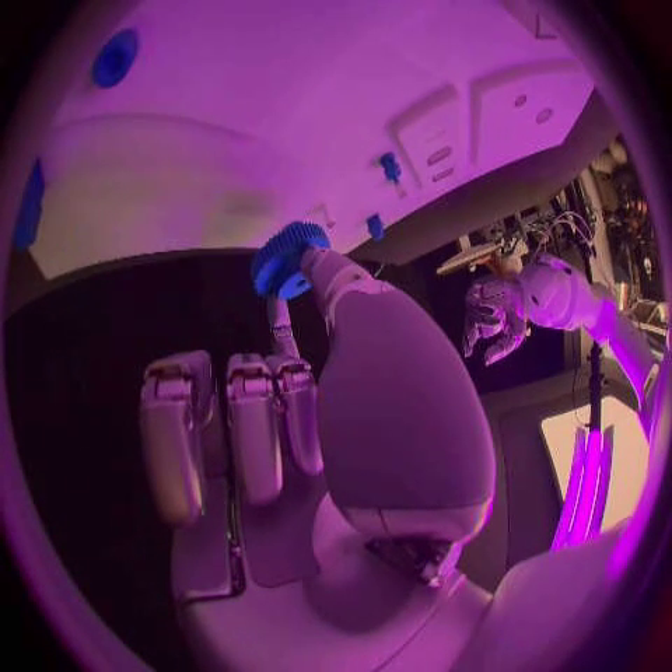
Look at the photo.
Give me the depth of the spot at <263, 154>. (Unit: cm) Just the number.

9.3

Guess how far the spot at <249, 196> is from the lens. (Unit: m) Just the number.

0.121

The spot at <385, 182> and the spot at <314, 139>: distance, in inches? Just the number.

3.9

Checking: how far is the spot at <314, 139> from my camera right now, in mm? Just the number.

96

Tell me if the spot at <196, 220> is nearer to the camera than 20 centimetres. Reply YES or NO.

YES

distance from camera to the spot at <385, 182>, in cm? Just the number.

16.4

